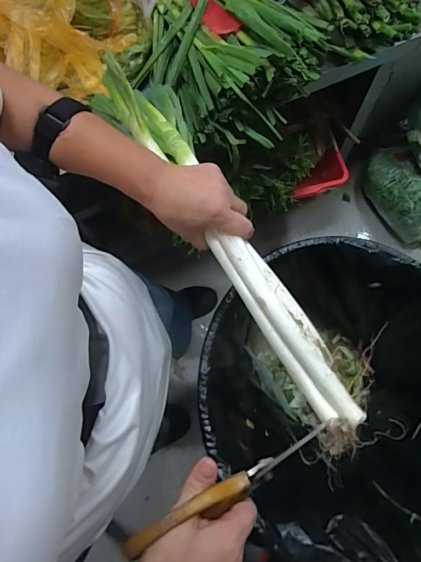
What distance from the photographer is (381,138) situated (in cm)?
154.5

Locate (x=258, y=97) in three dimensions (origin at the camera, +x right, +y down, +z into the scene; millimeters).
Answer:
(83, -317, 606)

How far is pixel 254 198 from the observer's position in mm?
964

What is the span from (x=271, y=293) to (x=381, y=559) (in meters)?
0.443

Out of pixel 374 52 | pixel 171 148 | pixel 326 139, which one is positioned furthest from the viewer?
pixel 326 139

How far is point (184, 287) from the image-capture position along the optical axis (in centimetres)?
145.6

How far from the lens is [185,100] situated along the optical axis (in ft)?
2.110

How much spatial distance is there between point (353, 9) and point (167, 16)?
1.159 ft

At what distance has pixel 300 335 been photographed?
0.397 meters

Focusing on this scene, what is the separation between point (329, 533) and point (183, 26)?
2.724 ft

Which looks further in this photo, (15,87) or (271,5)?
(271,5)

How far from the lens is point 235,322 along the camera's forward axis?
744 mm

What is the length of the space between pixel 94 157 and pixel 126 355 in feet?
0.640

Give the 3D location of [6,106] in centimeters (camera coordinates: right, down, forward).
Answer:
(-19.6, -17.0, 35.4)

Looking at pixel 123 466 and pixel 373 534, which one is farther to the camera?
pixel 373 534

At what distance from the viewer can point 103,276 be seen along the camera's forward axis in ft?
1.355

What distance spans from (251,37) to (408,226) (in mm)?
1056

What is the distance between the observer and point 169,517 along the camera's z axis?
366mm

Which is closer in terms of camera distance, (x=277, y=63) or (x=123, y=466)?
(x=123, y=466)

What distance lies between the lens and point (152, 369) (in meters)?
0.450

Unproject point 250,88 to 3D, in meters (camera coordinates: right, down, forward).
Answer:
(0.066, -0.319, 0.579)

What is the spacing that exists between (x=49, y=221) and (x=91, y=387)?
170mm

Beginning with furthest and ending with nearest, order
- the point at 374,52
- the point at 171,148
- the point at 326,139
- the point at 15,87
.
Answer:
the point at 326,139, the point at 374,52, the point at 171,148, the point at 15,87
